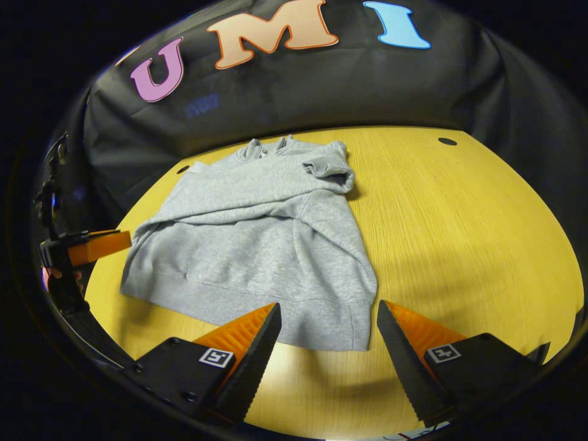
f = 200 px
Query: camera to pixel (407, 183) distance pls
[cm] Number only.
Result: 27.6
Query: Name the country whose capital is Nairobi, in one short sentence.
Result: Nairobi is the capital of Kenya.
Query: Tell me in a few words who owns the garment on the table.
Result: Can't tell from the photo.
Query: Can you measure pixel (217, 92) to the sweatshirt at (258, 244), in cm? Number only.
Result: 60.0
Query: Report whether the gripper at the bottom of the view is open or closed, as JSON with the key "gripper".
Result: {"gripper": "open"}
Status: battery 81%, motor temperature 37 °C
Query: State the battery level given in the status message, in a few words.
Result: Battery at 81%.
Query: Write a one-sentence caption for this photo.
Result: A grey sweatshirt lies on a yellowish wooden table in front of a black backdrop with colourful letters.
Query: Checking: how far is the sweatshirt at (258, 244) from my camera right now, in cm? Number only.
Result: 25.3
